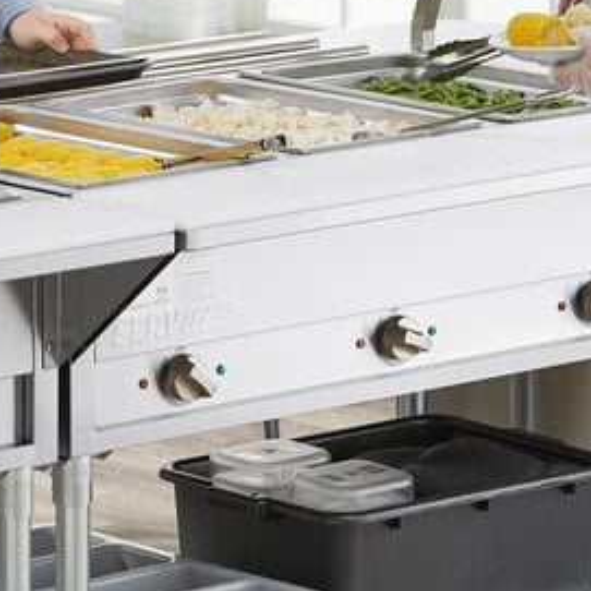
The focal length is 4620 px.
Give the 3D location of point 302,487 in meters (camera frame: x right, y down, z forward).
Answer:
(0.01, 0.25, 6.04)

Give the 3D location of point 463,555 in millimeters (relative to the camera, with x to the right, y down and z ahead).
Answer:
(216, 333, 5927)

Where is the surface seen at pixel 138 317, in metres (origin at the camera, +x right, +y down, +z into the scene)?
(-0.18, 0.02, 5.15)

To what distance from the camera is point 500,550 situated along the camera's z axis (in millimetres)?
5995

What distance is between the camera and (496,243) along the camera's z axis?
5.66 meters

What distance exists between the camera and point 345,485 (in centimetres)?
603

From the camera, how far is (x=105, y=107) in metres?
6.16

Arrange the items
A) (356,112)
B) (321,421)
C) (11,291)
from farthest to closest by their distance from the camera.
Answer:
(321,421), (356,112), (11,291)

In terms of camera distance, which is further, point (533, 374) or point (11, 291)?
point (533, 374)

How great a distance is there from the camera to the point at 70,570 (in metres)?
5.16

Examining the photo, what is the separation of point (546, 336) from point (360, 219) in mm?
601

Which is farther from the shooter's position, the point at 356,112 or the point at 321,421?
the point at 321,421

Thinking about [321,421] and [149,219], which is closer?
[149,219]

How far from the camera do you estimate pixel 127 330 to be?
515 centimetres

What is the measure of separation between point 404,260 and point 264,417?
29cm

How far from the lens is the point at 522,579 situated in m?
6.04

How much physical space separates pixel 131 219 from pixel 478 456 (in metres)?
1.46

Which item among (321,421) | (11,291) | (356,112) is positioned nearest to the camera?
(11,291)

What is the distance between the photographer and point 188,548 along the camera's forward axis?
20.3 feet

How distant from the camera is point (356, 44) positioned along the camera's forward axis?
6.83 meters

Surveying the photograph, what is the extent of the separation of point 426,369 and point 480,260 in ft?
0.50

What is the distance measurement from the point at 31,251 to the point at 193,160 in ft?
2.22

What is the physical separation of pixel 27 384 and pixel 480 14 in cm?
780
